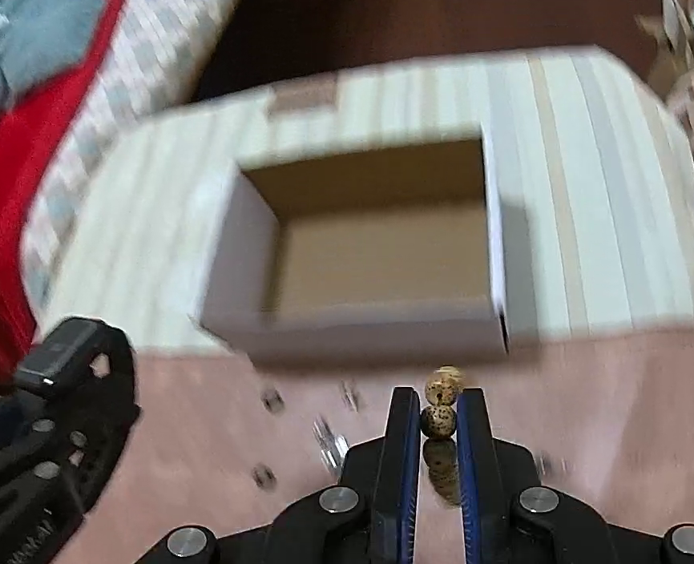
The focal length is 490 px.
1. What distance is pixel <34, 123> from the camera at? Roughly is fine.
It's roughly 57 cm from the lens.
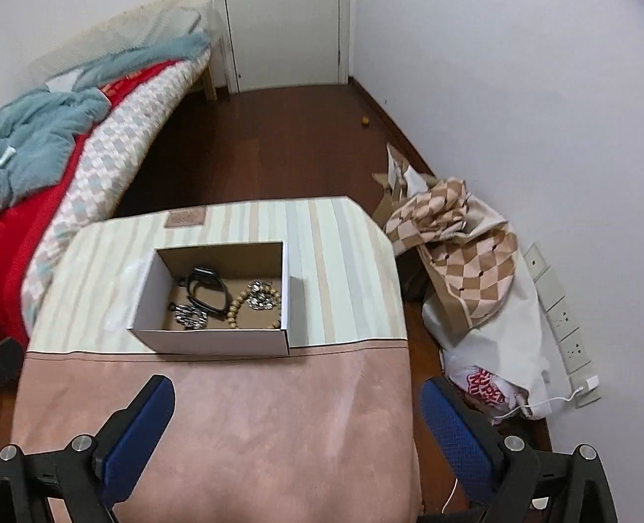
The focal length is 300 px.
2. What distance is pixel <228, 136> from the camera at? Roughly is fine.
It's roughly 158 cm from the lens.
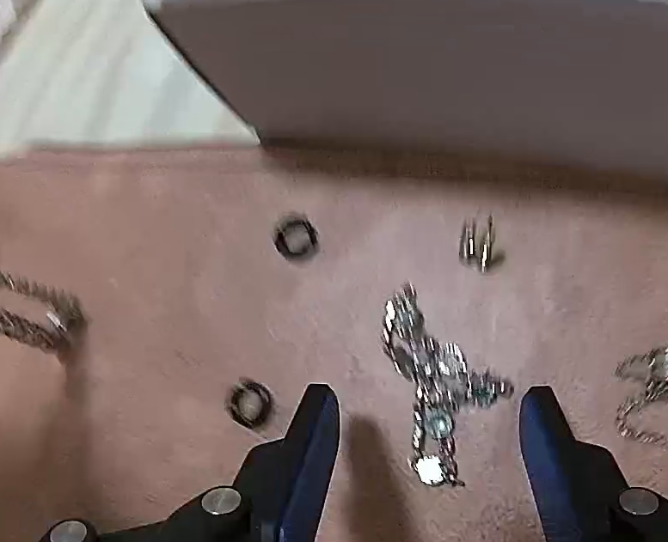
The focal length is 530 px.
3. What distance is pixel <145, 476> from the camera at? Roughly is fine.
It's roughly 16 cm from the lens.
